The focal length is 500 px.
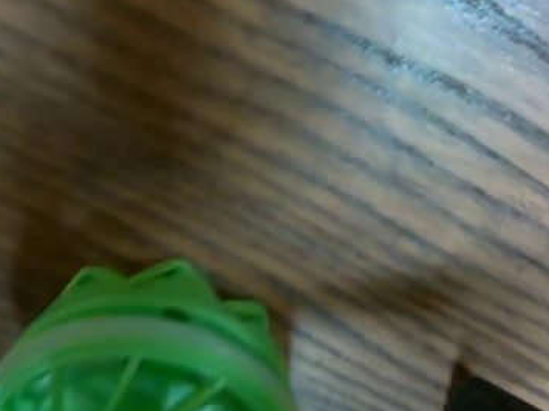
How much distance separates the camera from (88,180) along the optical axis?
8.0cm

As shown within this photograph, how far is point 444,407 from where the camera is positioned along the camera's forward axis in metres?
0.10

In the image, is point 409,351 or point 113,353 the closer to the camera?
point 113,353

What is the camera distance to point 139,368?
6.8 centimetres

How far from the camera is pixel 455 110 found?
0.267 feet

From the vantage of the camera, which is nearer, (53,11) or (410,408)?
(53,11)

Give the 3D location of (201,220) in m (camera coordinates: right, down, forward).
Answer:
(-0.012, 0.003, 0.084)

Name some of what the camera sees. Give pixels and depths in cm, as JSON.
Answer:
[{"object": "ball", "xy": [139, 383], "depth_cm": 6.9}]

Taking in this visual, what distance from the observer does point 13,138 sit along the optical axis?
7.7cm

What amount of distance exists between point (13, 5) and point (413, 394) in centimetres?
9.7

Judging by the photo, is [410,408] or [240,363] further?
[410,408]

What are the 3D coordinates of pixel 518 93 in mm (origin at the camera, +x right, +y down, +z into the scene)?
(36, -17, 81)

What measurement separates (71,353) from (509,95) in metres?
0.07

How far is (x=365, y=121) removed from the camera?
0.265 ft

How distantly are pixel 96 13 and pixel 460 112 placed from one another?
57mm

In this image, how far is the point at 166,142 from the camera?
3.12 inches

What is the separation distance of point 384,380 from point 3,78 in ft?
0.28

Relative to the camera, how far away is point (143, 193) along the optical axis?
82 millimetres
